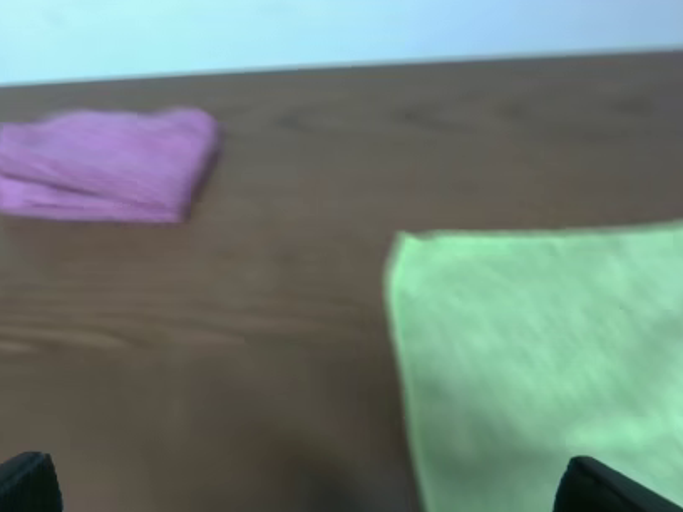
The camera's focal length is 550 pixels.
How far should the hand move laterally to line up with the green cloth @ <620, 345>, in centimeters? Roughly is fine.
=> Right: 18 cm.
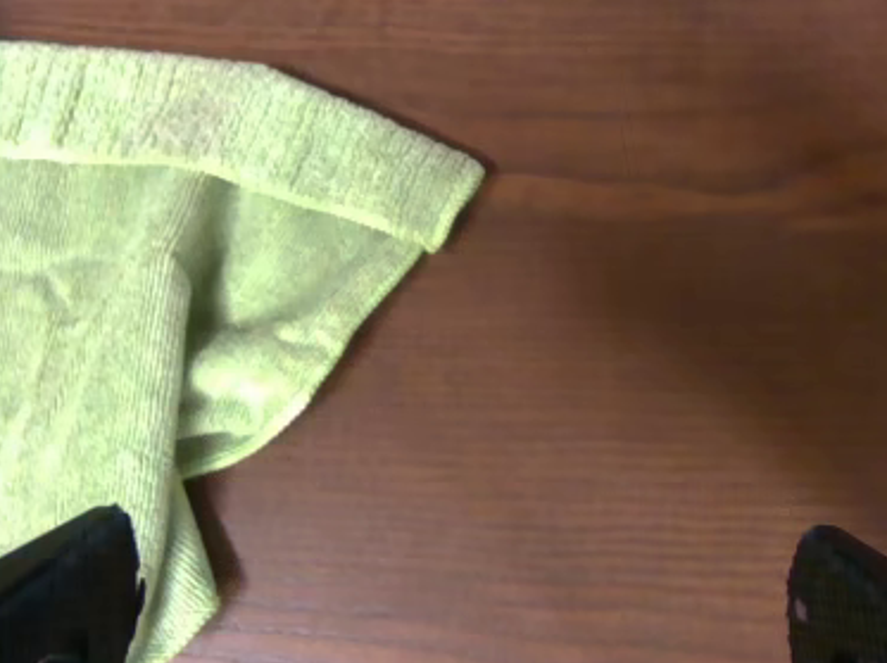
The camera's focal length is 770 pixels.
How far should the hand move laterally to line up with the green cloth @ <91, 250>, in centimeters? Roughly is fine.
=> Left: 15 cm.
